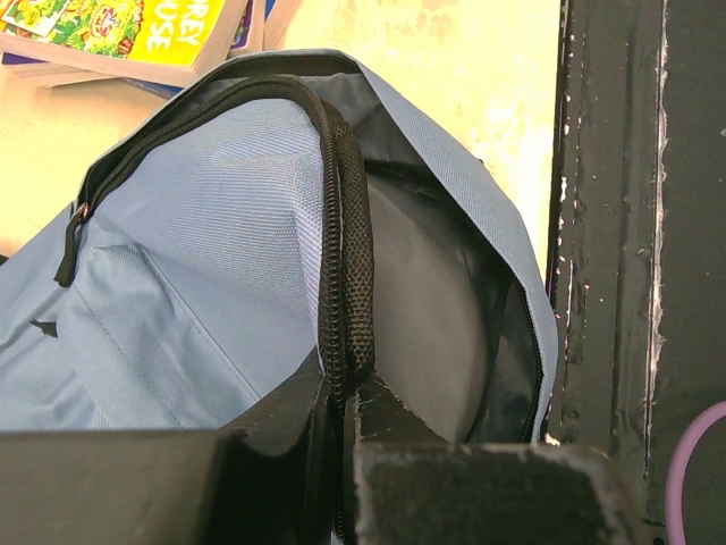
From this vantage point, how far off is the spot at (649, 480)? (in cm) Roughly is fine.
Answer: 27 centimeters
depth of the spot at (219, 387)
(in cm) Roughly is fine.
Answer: 24 centimeters
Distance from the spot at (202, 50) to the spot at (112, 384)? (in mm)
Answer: 214 millimeters
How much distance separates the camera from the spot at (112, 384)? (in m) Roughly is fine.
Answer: 0.25 meters
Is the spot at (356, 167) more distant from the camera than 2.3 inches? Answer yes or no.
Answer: Yes
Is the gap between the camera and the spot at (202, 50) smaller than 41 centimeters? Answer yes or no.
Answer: Yes
